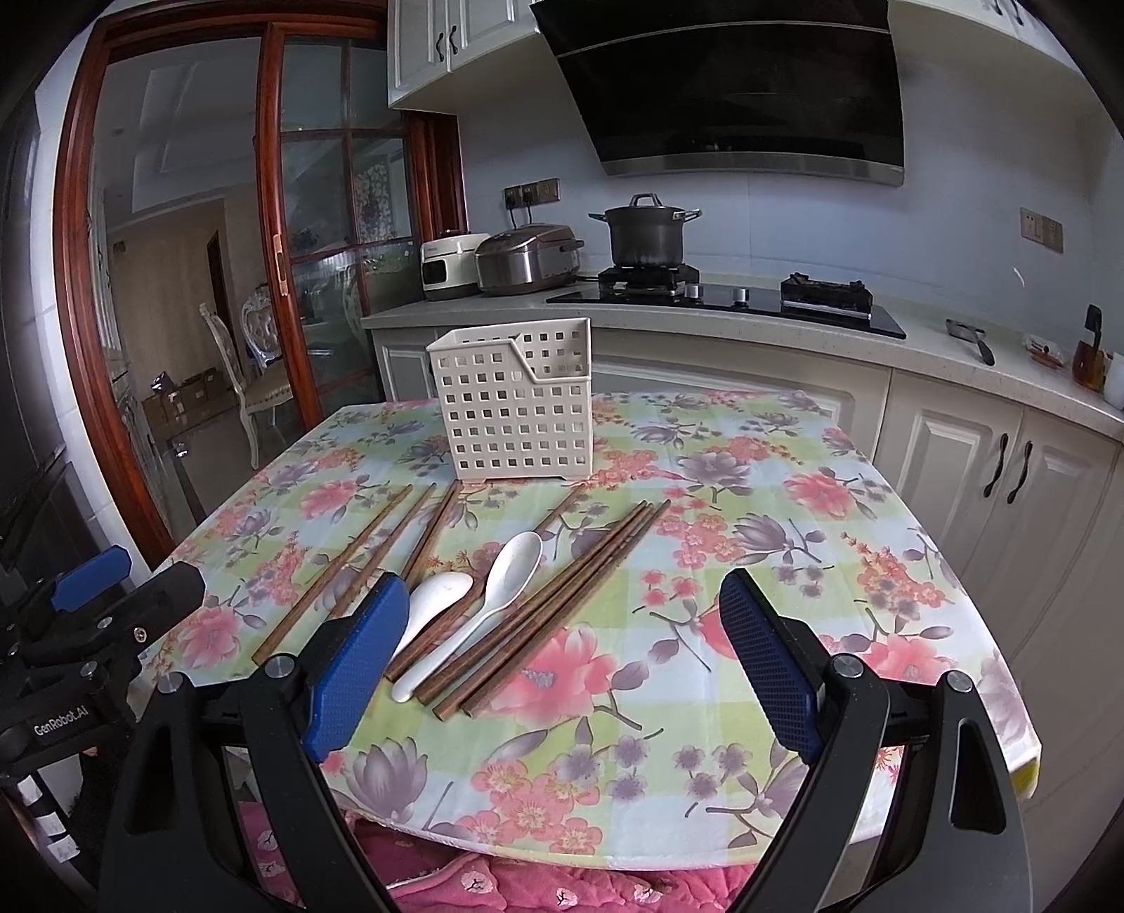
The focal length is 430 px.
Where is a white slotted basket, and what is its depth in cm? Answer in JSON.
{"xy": [513, 385], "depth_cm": 39.1}
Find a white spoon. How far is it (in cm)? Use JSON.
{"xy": [517, 562], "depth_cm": 31.1}
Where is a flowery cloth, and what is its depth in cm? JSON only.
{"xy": [630, 749], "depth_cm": 19.2}
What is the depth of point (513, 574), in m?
0.307
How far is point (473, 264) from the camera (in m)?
1.352
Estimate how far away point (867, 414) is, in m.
0.639
